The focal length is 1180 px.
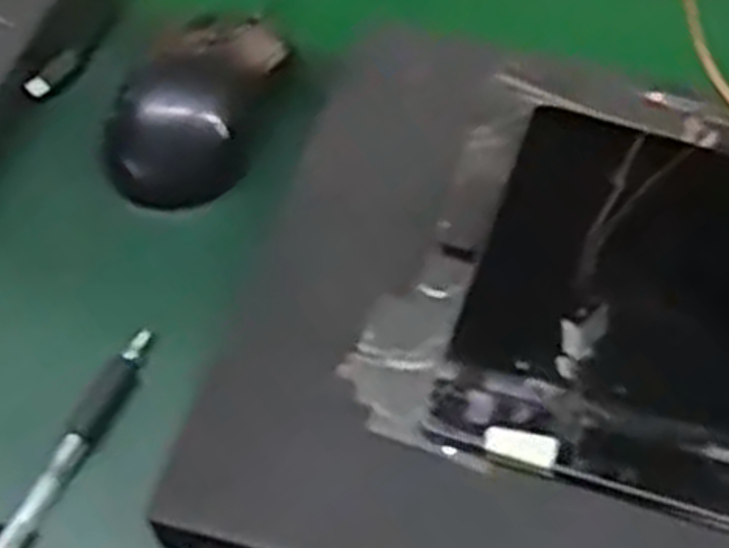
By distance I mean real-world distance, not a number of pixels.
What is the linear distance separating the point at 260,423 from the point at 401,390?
54 millimetres

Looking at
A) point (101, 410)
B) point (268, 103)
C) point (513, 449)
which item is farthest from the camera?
point (268, 103)

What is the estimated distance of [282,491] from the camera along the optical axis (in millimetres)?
432

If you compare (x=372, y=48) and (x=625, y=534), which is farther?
(x=372, y=48)

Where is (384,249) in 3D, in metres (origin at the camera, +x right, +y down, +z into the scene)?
(0.009, -0.010, 0.484)

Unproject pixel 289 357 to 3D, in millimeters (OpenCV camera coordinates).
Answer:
(-28, 32, 463)

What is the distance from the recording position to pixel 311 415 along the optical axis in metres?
0.448

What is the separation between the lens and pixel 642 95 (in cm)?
54.2

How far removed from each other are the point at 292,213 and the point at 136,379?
0.092 m

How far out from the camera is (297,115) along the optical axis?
539 mm

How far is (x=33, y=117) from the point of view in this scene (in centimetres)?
55.7

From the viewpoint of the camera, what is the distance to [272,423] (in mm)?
448

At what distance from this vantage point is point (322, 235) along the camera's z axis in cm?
49.2

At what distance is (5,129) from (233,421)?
0.189 m

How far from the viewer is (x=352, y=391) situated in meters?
0.451

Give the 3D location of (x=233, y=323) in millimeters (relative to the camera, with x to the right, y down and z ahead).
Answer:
(-51, 19, 481)

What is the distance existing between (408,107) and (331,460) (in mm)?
169

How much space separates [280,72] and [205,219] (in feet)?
0.250

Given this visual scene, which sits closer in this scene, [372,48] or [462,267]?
[462,267]

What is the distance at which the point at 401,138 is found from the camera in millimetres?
516

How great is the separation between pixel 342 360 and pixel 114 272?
12.6 centimetres

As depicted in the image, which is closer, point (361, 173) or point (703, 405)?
point (361, 173)

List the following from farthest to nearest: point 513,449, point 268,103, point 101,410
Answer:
point 268,103
point 101,410
point 513,449
